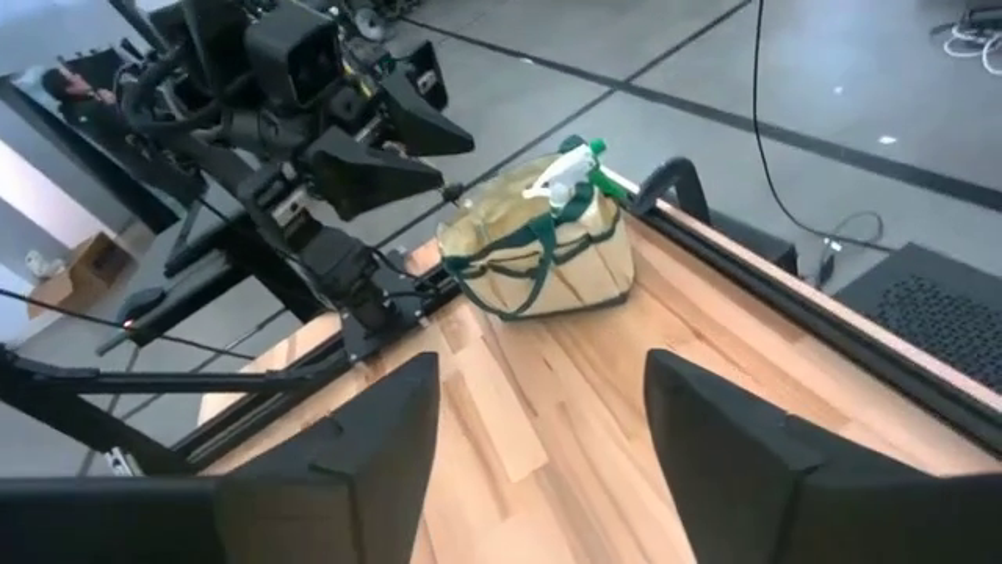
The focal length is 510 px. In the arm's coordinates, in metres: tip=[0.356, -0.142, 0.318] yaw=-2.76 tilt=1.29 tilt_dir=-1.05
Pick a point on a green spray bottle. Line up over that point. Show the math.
Green spray bottle: at (572, 169)
Spot straight below the gripper: below the picture
Error right in the picture: about -0.003 m
Error up in the picture: about 0.390 m
Picture right, in the arm's axes = (cos(yaw), sin(yaw)) = (cos(-2.76), sin(-2.76)) = (-0.928, -0.372)
Picture up, in the arm's axes = (-sin(yaw), cos(yaw)) = (0.372, -0.928)
Move = error right * picture right + error up * picture up = -0.003 * (-0.928, -0.372) + 0.390 * (0.372, -0.928) = (0.148, -0.361) m
Goal = tip + move = (0.356, -0.142) + (0.148, -0.361) = (0.504, -0.503) m
Distance to move = sqrt(0.148^2 + (-0.361)^2) = 0.390 m
Lined up to begin with (within 0.02 m)? 0.390 >= 0.02, so no
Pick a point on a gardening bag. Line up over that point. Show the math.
Gardening bag: at (539, 249)
Spot straight below the gripper: below the picture
Error right in the picture: about -0.061 m
Error up in the picture: about 0.343 m
Picture right, in the arm's axes = (cos(yaw), sin(yaw)) = (cos(-2.76), sin(-2.76)) = (-0.928, -0.372)
Picture up, in the arm's axes = (-sin(yaw), cos(yaw)) = (0.372, -0.928)
Move = error right * picture right + error up * picture up = -0.061 * (-0.928, -0.372) + 0.343 * (0.372, -0.928) = (0.184, -0.296) m
Goal = tip + move = (0.356, -0.142) + (0.184, -0.296) = (0.540, -0.438) m
Distance to move = sqrt(0.184^2 + (-0.296)^2) = 0.349 m
Lined up to begin with (within 0.02 m)? 0.349 >= 0.02, so no
